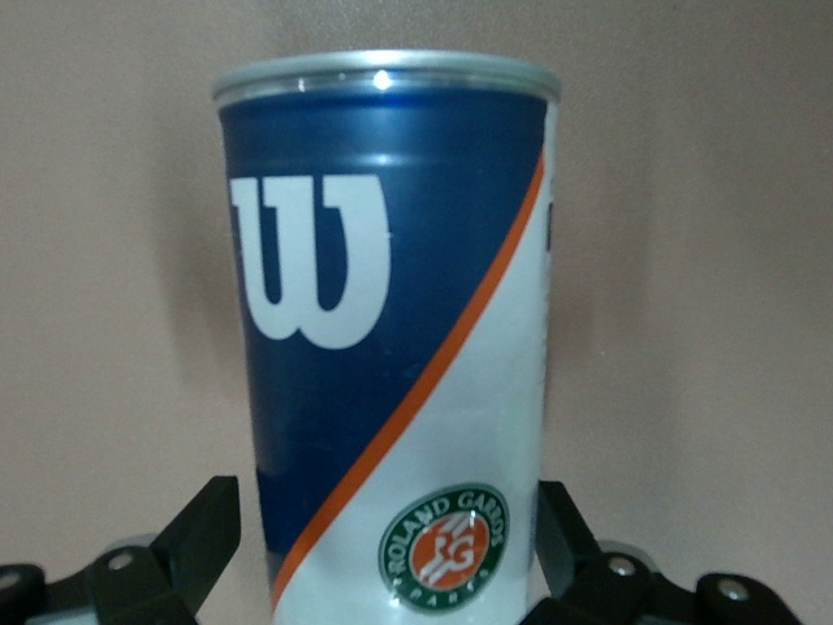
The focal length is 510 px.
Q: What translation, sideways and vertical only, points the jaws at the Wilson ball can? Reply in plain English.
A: Go 5 mm to the right and 68 mm up.
